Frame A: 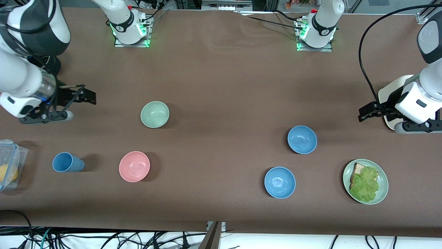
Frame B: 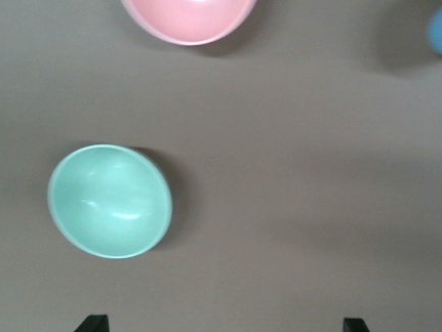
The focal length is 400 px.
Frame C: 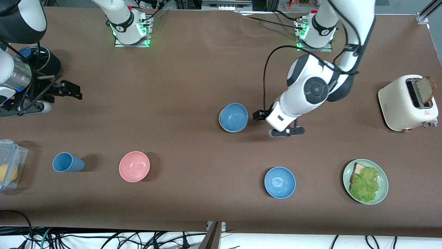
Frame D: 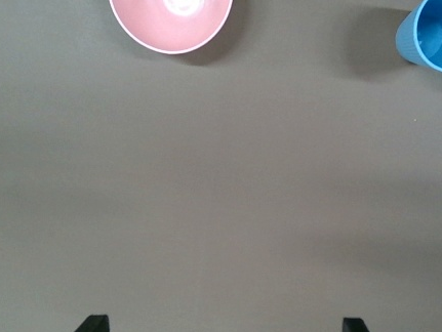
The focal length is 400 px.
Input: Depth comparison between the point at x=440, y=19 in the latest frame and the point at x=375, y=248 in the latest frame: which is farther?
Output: the point at x=375, y=248 in the latest frame
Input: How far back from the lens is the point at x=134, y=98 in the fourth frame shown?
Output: 51.6 cm from the camera.
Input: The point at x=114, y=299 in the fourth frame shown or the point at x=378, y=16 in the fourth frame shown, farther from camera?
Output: The point at x=114, y=299 in the fourth frame shown is more distant.
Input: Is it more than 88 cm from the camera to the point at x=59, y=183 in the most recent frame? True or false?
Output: false
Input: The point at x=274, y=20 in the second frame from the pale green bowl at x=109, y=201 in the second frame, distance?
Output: I get 29.0 cm.
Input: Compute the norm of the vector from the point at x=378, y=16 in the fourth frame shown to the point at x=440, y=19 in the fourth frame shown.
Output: approx 6.9 cm
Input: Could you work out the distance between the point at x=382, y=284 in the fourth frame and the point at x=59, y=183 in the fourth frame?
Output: Straight line: 46.3 cm.
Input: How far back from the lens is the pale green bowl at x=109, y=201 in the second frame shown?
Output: It's roughly 50.3 cm from the lens.
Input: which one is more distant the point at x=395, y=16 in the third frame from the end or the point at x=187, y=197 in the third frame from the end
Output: the point at x=187, y=197 in the third frame from the end
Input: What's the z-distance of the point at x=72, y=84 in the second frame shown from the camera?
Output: The depth is 47.8 cm.
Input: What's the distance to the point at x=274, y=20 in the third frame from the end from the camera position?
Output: Depth: 43.6 cm.
